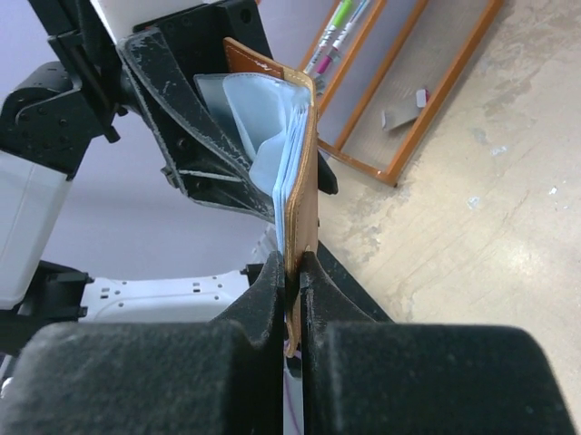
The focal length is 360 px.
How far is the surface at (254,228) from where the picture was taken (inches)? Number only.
30.9

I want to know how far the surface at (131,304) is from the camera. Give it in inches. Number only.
16.3

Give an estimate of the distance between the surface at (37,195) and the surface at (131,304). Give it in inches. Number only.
6.8

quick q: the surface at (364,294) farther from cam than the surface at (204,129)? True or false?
true

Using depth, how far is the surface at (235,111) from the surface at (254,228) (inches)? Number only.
24.1

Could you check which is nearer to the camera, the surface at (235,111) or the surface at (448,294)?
surface at (235,111)

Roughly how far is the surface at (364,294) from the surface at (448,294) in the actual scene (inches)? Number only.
5.2

